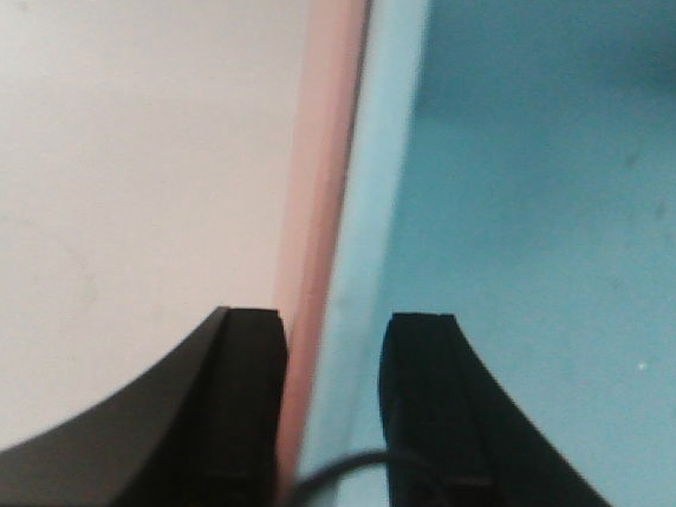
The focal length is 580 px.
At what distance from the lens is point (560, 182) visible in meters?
0.197

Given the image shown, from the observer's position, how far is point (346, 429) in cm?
19.2

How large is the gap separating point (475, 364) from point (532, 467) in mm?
25

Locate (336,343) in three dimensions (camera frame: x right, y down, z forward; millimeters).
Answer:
(0, 16, 105)

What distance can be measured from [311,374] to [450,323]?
0.028 metres

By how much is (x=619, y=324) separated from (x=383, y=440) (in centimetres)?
9.5

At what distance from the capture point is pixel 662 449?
226mm

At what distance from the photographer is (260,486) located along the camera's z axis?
0.078 m

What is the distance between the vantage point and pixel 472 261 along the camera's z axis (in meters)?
0.204

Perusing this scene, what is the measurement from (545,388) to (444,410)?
14.9 cm

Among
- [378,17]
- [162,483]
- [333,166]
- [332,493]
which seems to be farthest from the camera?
[332,493]

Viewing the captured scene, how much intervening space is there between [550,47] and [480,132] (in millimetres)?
33

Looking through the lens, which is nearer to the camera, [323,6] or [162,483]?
[162,483]

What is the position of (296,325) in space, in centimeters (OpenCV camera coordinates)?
(-0.8, 1.4, 11.1)

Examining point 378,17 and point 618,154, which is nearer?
point 378,17

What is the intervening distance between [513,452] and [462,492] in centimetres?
1.0

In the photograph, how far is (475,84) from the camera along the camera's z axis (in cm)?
18.9

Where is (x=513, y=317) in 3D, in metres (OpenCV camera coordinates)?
(0.062, 0.023, 0.210)

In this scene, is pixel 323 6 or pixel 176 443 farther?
pixel 323 6

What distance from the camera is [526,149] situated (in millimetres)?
194

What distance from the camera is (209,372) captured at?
94mm

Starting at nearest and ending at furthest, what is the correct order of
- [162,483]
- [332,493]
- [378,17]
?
[162,483]
[378,17]
[332,493]

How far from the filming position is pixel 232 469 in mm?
78
